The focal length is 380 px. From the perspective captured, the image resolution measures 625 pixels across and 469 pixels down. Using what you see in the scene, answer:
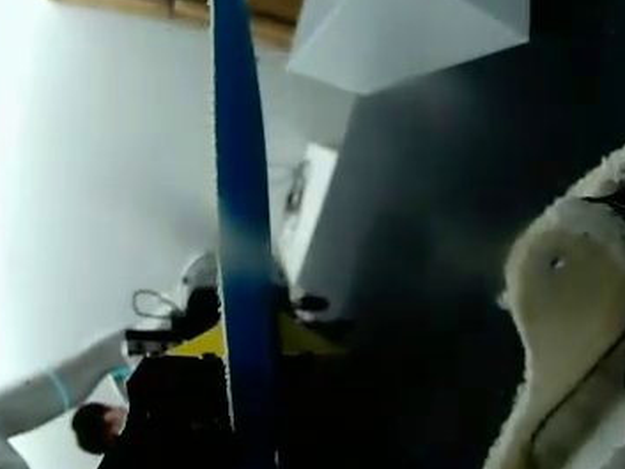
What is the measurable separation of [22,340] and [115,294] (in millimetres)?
735

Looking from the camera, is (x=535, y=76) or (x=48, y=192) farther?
(x=48, y=192)

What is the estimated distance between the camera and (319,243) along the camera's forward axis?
0.655 metres

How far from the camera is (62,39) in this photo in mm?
1142

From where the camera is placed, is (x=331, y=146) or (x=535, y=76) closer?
(x=535, y=76)

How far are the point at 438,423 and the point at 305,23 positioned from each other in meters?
0.570

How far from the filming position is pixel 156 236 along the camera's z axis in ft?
4.848

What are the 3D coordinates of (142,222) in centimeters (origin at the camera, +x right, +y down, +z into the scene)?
(-70.3, -3.9, 144.8)

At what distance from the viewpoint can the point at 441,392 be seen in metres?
0.271

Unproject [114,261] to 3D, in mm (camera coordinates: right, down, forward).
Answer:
(-857, 137, 1477)

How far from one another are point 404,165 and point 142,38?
1296 mm

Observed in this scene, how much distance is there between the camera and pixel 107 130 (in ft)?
4.273

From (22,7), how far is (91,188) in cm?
91.9

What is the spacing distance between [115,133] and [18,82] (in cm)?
55.7

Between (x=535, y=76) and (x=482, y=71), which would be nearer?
(x=535, y=76)

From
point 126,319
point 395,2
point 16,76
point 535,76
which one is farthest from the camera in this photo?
point 126,319

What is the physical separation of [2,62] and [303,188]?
1467 mm

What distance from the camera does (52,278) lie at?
145.0 cm

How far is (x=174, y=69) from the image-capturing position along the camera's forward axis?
1280 millimetres

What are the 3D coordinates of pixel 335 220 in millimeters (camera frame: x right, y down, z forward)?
(37, -22, 607)

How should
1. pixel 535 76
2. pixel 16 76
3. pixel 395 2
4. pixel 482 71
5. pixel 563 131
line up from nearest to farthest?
pixel 563 131
pixel 535 76
pixel 395 2
pixel 482 71
pixel 16 76

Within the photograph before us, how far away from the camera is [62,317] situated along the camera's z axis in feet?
4.985

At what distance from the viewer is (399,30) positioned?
0.307 meters
